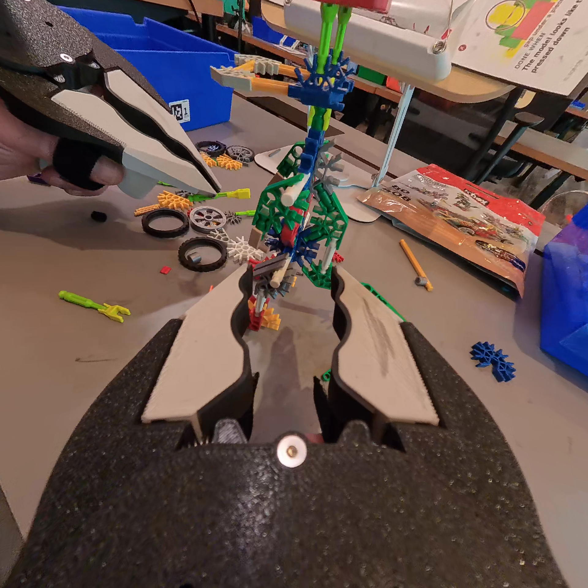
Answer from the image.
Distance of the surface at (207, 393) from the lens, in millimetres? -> Looks like 67 millimetres.
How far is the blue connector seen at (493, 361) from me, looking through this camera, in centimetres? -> That's 22.8 centimetres.
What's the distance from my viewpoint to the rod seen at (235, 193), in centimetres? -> I'd say 20.9 centimetres.
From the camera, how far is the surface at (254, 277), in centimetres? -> Roughly 16.2 centimetres.
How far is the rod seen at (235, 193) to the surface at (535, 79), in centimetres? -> approx 27.8 centimetres
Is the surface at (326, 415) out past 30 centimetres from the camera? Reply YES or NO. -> NO
